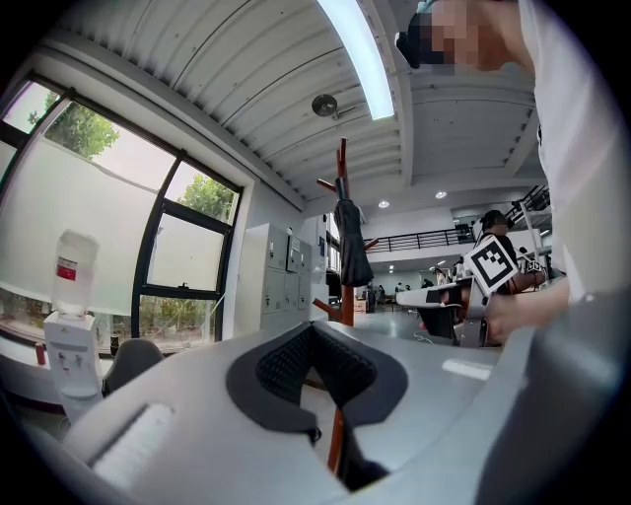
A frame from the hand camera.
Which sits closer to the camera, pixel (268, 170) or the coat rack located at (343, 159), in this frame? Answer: coat rack located at (343, 159)
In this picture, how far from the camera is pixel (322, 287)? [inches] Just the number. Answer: 101.1
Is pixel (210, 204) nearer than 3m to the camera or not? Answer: yes
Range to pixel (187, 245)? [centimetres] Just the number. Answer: 133.8
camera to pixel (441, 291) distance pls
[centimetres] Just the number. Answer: 16.9
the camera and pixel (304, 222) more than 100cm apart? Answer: yes
